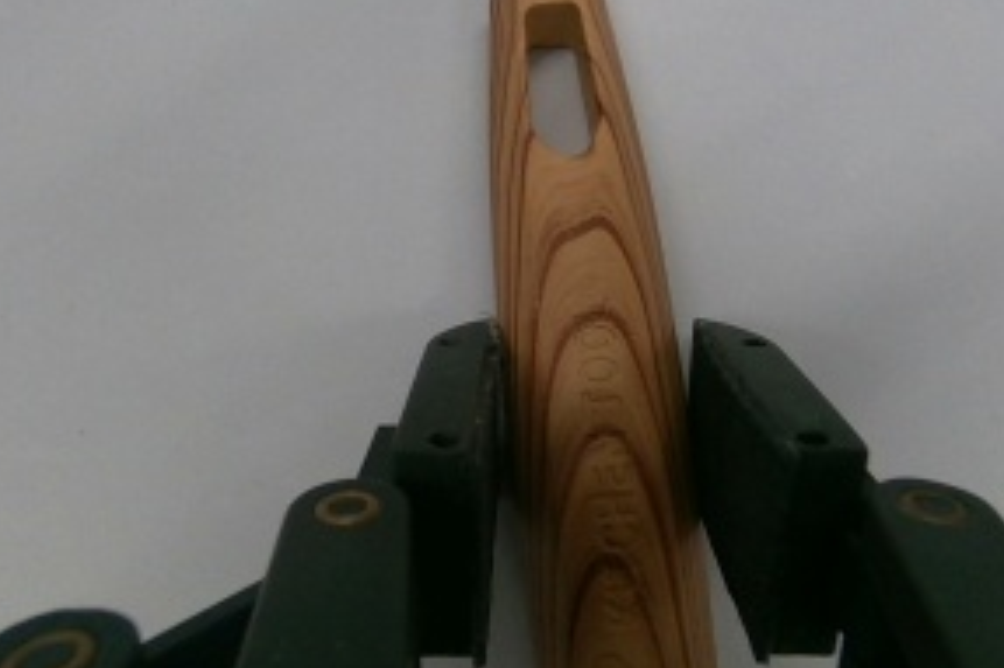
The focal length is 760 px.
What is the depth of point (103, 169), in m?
0.111
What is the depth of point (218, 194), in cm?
11.0
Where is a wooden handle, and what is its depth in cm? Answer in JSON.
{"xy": [624, 624], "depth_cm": 8.3}
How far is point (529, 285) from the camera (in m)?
0.090
